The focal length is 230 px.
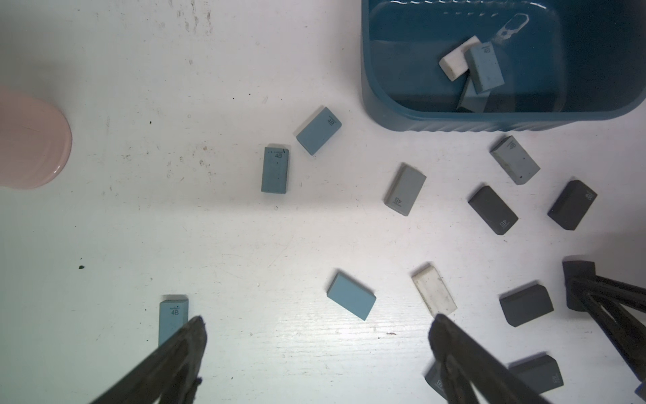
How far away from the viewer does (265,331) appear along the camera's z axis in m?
0.233

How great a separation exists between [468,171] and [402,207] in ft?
0.277

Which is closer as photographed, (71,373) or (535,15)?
(71,373)

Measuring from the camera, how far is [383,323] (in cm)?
23.5

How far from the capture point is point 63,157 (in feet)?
0.773

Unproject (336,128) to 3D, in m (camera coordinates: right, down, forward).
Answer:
(0.017, -0.069, 0.238)

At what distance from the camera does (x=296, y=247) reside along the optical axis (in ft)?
0.781

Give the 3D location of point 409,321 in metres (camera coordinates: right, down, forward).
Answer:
(0.094, 0.119, 0.235)

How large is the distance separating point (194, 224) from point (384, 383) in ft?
0.816

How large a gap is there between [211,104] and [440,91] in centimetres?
24.9

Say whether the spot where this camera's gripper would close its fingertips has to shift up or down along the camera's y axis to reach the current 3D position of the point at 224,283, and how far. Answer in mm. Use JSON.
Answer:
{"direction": "down", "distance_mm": 32}

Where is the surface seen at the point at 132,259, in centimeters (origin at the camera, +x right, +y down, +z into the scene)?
(-19.5, 5.8, 23.5)

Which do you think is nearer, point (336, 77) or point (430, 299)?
point (430, 299)

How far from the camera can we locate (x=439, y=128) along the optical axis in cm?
22.3

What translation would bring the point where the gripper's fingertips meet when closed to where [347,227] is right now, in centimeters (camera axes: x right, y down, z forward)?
(2.9, -2.3, 14.5)

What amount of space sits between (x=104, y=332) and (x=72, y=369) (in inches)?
1.79

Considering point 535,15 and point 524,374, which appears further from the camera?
point 535,15

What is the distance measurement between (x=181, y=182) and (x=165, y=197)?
22mm

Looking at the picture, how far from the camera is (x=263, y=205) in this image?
240 mm

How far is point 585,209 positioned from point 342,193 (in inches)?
9.97

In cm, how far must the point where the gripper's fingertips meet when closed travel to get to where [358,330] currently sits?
16.3

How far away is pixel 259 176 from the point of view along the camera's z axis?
24.2 cm

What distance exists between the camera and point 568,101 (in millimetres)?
242

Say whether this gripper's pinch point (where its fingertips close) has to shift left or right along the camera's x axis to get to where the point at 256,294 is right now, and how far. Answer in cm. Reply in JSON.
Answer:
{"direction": "left", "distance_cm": 6.6}

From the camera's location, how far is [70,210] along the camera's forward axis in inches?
9.34
